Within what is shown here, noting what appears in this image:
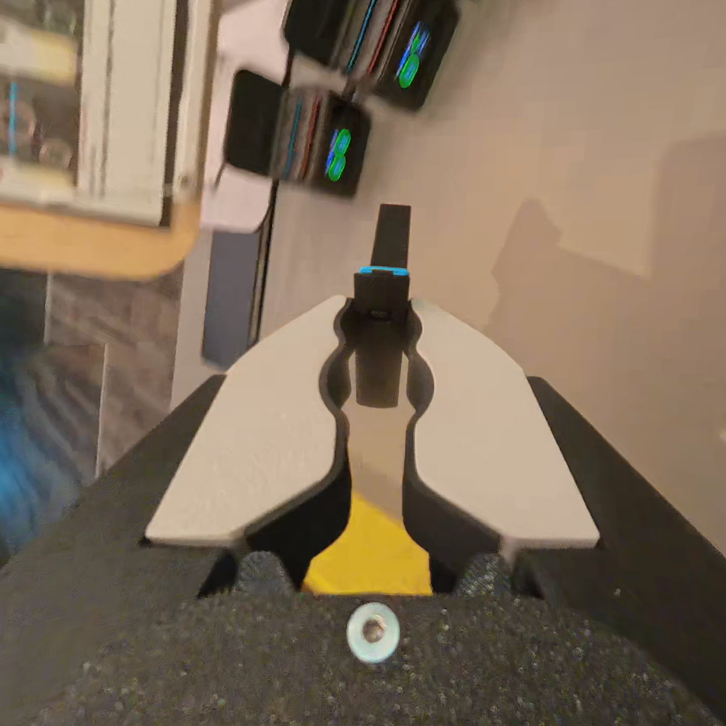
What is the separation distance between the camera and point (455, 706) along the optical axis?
0.150ft

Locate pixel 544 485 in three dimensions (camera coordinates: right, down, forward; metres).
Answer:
(0.030, 0.020, 0.071)

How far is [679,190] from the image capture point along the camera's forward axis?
0.206 meters

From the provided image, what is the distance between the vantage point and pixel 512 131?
0.260 m

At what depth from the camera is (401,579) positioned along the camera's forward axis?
275mm

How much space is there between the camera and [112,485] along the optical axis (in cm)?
7.3

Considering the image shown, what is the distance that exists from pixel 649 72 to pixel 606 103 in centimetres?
2.2

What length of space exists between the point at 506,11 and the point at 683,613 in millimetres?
329

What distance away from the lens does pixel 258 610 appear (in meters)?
0.054

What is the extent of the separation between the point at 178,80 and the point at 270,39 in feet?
0.494

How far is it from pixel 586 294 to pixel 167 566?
24.5 cm

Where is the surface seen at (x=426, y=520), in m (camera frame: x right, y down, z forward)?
(0.011, 0.026, 0.073)

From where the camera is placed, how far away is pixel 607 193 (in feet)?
0.746

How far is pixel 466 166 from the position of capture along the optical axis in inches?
11.16

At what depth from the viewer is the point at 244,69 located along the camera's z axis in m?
0.307

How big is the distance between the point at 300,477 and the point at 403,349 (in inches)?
2.45

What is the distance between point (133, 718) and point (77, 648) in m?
0.014

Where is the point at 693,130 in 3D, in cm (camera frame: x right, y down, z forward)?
(16.4, -11.6, 20.0)
